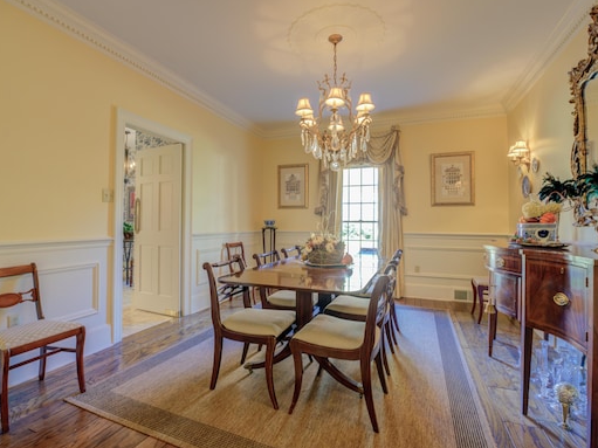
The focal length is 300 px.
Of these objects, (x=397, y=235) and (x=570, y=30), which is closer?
(x=570, y=30)

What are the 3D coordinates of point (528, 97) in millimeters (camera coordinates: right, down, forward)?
(2628, -1458, 3522)

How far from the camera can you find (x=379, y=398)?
2.06 m

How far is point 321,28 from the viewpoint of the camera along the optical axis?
8.34ft

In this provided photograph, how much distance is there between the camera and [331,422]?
1.80 metres

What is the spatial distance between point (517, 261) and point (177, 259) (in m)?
3.43

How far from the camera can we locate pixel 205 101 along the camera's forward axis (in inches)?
154

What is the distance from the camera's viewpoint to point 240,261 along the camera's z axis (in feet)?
9.40

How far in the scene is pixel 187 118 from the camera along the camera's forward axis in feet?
12.1

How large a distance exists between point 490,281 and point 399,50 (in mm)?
2280

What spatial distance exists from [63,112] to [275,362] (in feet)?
8.40

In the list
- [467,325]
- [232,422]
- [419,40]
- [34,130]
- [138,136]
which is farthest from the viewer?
[138,136]

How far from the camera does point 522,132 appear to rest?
3.70 meters

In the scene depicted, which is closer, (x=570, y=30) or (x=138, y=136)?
(x=570, y=30)

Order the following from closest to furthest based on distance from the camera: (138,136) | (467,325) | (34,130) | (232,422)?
(232,422) → (34,130) → (467,325) → (138,136)

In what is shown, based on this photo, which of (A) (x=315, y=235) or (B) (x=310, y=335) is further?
(A) (x=315, y=235)

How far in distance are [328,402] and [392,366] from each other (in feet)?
2.55

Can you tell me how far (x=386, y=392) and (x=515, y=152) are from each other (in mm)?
3113

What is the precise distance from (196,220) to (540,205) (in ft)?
11.6

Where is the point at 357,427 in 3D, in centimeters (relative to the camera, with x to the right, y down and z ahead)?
(33, 116, 177)

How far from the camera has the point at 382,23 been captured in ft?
8.21

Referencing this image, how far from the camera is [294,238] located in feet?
17.6

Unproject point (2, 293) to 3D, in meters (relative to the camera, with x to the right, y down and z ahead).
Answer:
(-2.08, 0.48, 2.07)
